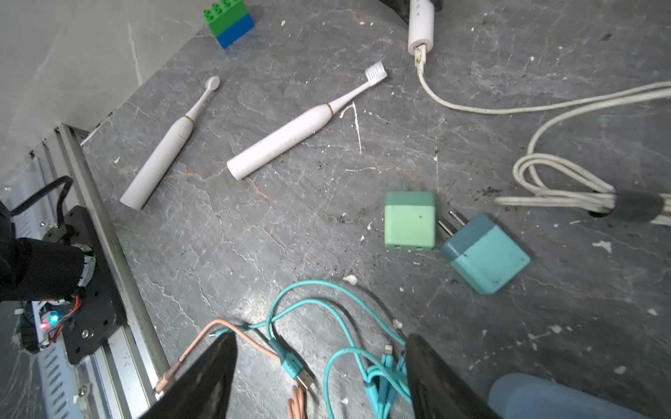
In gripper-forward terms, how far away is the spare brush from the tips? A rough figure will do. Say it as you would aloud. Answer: ten inches
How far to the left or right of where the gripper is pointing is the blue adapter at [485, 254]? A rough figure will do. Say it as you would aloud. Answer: right by five inches
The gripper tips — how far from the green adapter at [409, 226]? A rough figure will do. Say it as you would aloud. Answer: five inches
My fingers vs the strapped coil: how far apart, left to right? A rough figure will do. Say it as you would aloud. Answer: right by eight inches
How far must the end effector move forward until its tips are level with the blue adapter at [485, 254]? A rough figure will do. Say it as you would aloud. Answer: three inches
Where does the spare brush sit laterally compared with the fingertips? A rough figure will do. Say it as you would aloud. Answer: left by eight inches
